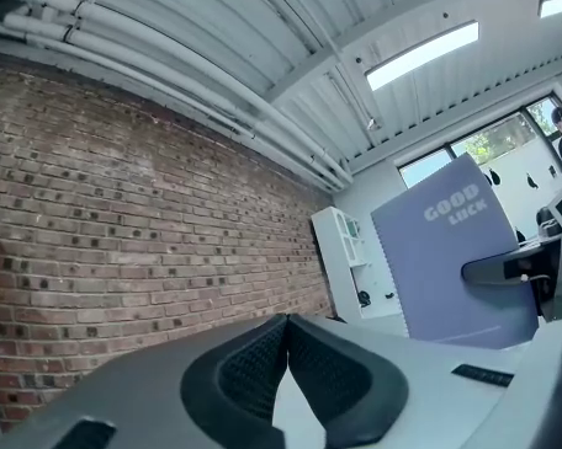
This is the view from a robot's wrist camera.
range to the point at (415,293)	21.5 centimeters.
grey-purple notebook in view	True.
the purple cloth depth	No purple cloth in view.
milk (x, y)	Not in this picture.
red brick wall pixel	(127,238)
